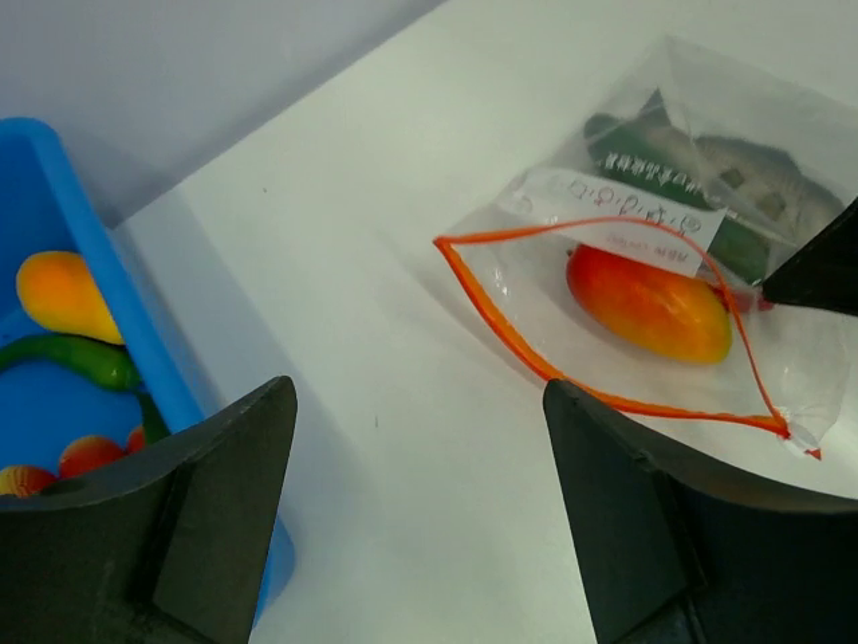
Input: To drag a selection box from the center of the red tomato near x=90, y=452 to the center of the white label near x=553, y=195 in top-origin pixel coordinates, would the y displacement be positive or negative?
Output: Negative.
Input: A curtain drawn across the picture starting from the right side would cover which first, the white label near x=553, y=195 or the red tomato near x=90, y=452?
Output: The white label.
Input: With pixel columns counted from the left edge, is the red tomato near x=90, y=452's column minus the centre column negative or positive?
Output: Negative.
